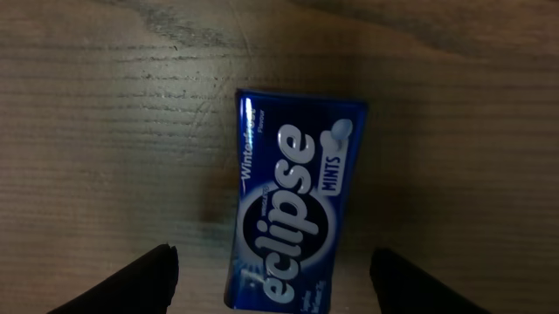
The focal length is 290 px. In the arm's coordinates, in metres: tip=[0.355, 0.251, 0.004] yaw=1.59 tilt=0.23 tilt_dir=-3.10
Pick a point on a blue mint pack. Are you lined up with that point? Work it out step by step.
Blue mint pack: pixel (297, 214)
Where the gripper would land: (278, 247)
Offset right in the picture ≈ 0.004 m
Offset up in the picture ≈ 0.017 m
Picture right, in the arm's axes = (cos(yaw), sin(yaw)) = (cos(1.59), sin(1.59)) = (-0.019, 1.000)
Picture up, in the arm's axes = (-sin(yaw), cos(yaw)) = (-1.000, -0.019)
Move = offset right × picture right + offset up × picture up = 0.004 × (-0.019, 1.000) + 0.017 × (-1.000, -0.019) = (-0.017, 0.004) m
Target = tip + move = (0.355, 0.251) + (-0.017, 0.004) = (0.338, 0.255) m
Distance to move = √((-0.017)² + 0.004²) = 0.017 m
Lined up (within 0.02 m)? 0.017 < 0.02, so yes
